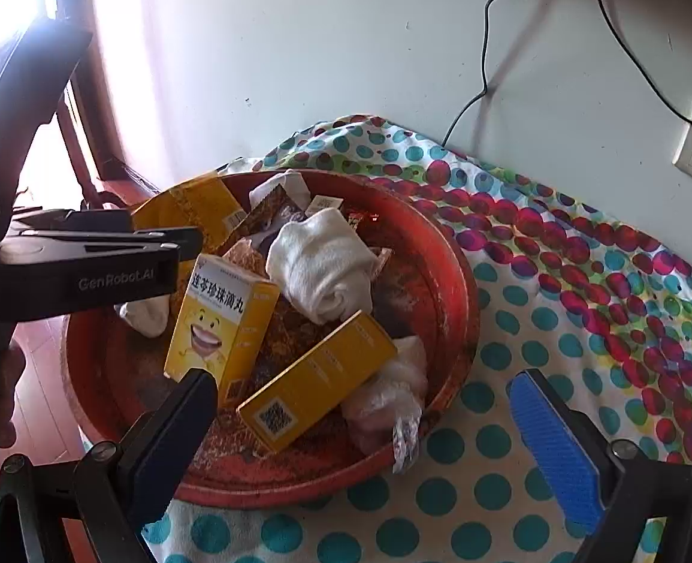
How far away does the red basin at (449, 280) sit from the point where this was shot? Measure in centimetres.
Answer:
approximately 28.4 cm
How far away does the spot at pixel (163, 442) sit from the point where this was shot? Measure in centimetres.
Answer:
approximately 7.5 cm
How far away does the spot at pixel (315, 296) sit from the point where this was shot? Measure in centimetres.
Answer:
approximately 20.8 cm
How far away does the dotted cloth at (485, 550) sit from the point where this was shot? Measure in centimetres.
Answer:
approximately 15.9 cm
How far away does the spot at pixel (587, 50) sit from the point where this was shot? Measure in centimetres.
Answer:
approximately 26.9 cm
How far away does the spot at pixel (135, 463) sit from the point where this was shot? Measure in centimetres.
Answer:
approximately 6.4 cm
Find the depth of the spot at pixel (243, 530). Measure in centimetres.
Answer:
approximately 17.2 cm
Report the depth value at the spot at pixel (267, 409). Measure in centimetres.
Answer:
approximately 17.3 cm
